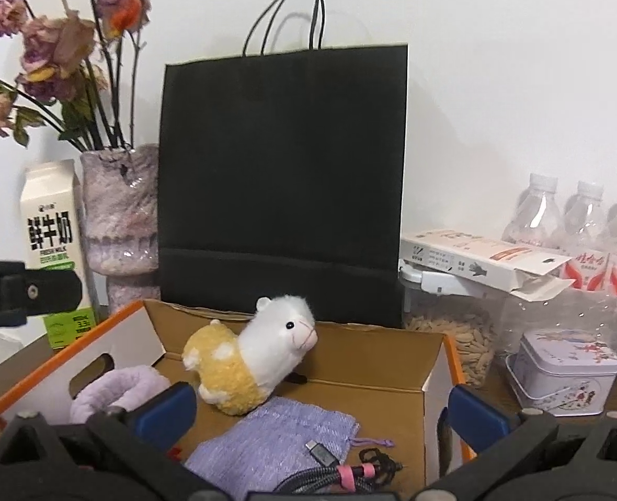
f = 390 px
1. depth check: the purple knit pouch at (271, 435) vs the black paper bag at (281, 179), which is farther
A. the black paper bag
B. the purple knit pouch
A
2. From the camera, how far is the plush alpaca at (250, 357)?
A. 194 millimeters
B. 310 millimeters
B
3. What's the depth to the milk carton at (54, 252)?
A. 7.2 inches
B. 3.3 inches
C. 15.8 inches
C
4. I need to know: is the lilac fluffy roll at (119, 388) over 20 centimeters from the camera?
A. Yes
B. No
A
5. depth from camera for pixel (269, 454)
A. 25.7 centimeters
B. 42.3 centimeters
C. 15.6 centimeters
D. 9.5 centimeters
A
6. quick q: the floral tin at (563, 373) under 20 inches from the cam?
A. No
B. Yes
B
